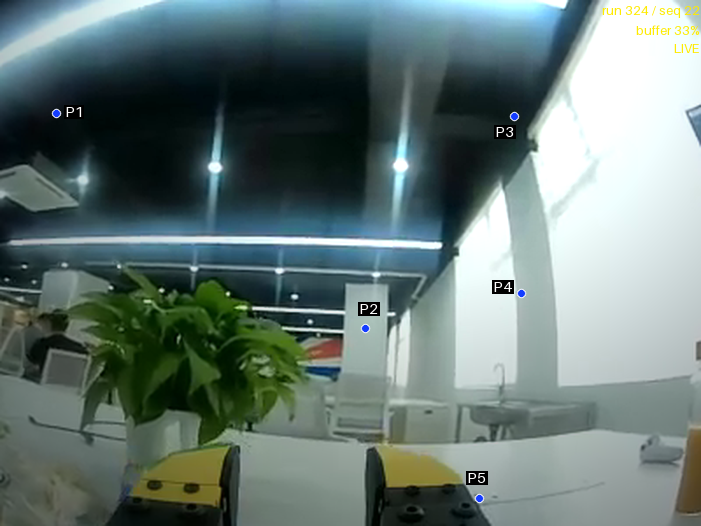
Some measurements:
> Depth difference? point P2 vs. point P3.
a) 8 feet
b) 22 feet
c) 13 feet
a) 8 feet
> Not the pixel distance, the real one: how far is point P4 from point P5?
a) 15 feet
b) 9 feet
b) 9 feet
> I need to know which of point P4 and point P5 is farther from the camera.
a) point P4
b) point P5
a) point P4
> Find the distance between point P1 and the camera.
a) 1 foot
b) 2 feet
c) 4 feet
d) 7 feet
d) 7 feet
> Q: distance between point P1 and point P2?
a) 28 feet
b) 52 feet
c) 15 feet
c) 15 feet
